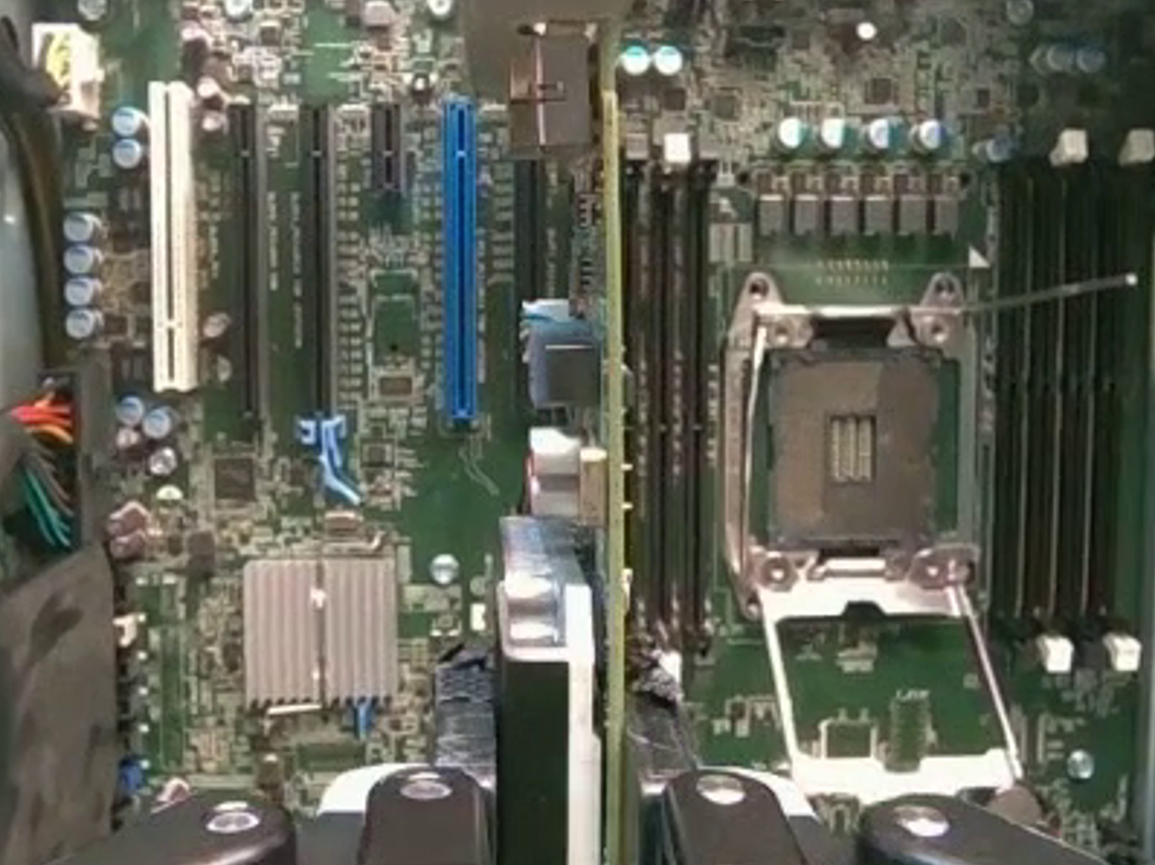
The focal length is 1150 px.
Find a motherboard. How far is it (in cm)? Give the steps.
Position in the image: (883, 146)
Edges: (79, 341), (1141, 369)
Size in the image = sqrt((1141 - 79)**2 + (369 - 341)**2) = 1062 px
Physical size ~ 31.5 cm
Distance from the camera = focal length * physical size / size in the image = 1150 * 31.5 / 1062 = 34.1 cm
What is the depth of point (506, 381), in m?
0.336
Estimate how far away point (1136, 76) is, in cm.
33.6
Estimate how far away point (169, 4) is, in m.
0.328
